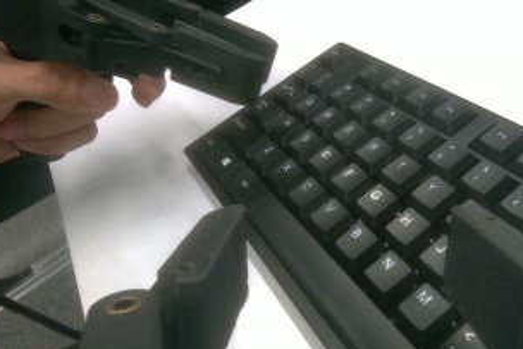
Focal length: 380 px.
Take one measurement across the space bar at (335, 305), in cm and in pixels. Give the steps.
Actual span ≈ 1.7 cm
Opposite edges: (324, 316), (357, 286)
Apparent span = √((357 - 324)² + (316 - 286)²) = 45 px
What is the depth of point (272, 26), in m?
0.33
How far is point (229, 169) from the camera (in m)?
0.20
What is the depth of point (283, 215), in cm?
17.4
